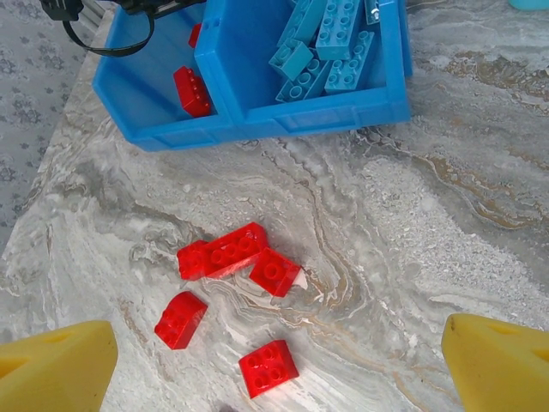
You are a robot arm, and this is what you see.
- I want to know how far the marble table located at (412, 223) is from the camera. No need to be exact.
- Approx. 27 centimetres
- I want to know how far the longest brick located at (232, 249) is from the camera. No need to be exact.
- Approx. 32 centimetres
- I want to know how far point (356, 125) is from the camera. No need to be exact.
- Approx. 29 centimetres
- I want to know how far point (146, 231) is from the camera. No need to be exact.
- Approx. 41 centimetres
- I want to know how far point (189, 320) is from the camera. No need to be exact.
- Approx. 32 centimetres
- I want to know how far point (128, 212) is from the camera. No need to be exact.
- Approx. 43 centimetres
